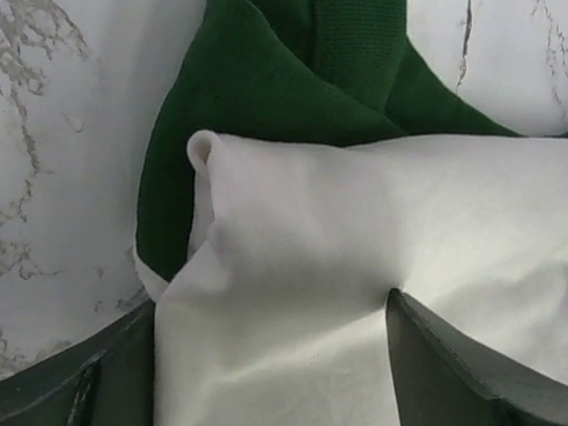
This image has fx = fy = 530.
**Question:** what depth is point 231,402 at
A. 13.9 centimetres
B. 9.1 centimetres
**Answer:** A. 13.9 centimetres

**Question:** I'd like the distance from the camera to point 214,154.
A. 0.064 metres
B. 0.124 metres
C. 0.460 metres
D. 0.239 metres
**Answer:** B. 0.124 metres

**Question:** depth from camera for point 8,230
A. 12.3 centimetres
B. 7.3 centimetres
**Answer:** A. 12.3 centimetres

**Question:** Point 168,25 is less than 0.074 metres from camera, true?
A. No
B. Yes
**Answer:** A. No

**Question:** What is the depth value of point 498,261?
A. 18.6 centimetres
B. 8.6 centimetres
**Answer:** A. 18.6 centimetres

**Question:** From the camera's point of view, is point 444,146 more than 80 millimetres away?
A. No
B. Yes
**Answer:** B. Yes

